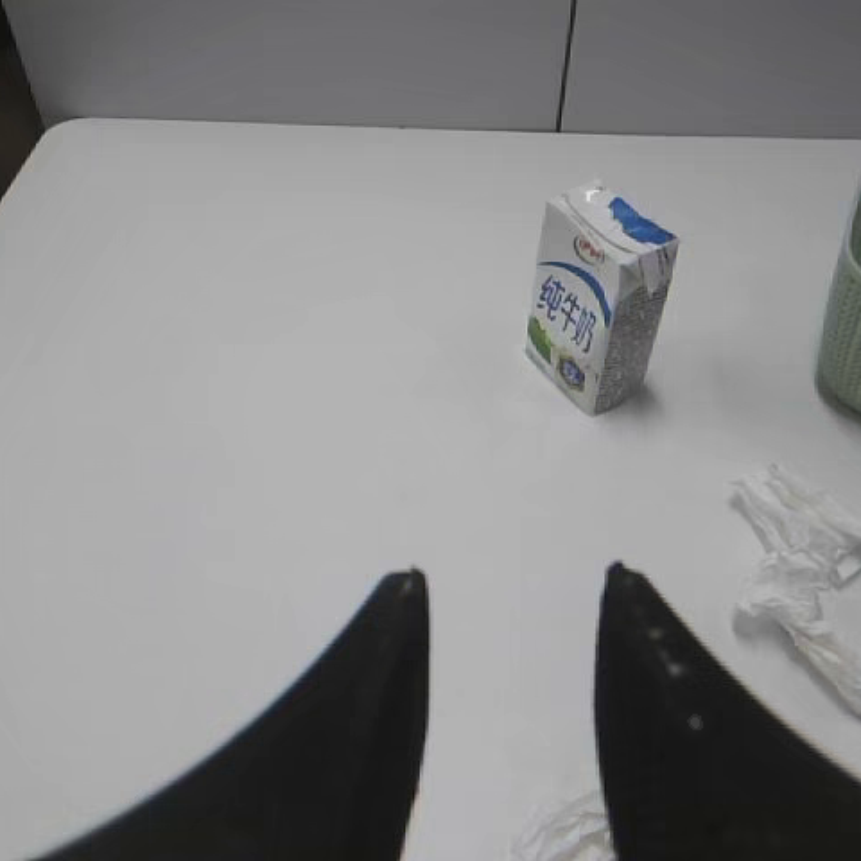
Sideways, where's the wad at [569, 827] compared to the fingertips?
a: left by 24 millimeters
b: right by 24 millimeters
Answer: b
The wad at [569, 827] — depth?
a: 602 millimeters
b: 340 millimeters
c: 1066 millimeters
Answer: b
